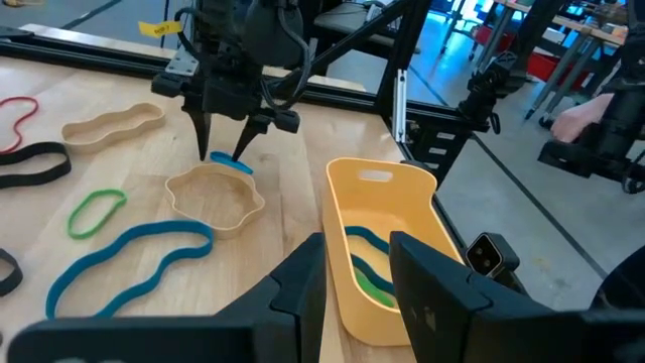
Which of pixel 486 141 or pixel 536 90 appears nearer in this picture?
pixel 486 141

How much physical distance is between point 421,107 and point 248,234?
0.562 meters

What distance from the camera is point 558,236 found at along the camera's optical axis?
6.526 feet

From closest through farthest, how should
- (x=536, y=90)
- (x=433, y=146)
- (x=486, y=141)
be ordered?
(x=433, y=146)
(x=486, y=141)
(x=536, y=90)

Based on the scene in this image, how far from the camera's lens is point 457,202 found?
203.1cm

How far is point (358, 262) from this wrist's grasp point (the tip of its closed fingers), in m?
0.262

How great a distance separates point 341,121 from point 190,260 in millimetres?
423

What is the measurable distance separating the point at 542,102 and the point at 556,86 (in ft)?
0.959

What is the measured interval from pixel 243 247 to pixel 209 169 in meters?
0.136

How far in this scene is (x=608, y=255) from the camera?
1956 mm

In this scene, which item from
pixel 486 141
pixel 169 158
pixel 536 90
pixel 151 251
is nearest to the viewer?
pixel 151 251

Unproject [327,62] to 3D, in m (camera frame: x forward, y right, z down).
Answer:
(0.651, 0.004, -0.245)

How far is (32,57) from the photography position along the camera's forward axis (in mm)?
556

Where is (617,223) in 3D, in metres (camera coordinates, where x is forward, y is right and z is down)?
(2.285, 2.067, 0.271)

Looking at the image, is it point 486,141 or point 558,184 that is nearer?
point 558,184

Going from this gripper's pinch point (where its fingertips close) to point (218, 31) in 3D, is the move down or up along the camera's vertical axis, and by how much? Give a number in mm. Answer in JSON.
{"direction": "up", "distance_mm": 173}

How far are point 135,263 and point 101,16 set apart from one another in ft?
12.674

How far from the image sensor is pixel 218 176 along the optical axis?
1.419 feet

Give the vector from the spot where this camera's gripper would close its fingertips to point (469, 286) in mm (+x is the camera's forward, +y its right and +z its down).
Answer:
(-43, 19, 2)

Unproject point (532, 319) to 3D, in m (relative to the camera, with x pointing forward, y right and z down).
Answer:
(0.042, 0.027, 0.018)

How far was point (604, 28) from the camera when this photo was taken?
3131mm

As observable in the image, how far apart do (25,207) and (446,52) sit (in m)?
5.409

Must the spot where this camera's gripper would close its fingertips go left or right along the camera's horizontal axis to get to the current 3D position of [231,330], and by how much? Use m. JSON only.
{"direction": "left", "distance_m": 0.020}

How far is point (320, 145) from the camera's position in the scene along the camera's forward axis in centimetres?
56.1

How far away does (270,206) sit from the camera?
0.412 metres

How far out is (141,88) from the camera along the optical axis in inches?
22.54

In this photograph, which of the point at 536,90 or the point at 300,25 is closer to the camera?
the point at 300,25
